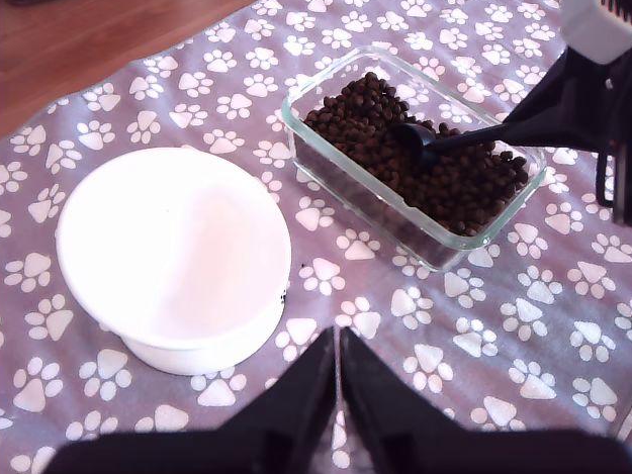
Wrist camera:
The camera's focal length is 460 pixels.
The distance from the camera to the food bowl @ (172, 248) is 30.2 cm.
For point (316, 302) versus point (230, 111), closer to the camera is point (316, 302).
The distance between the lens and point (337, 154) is 32.5 cm.
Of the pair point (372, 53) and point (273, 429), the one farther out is point (372, 53).
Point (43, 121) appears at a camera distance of 39.6 cm.
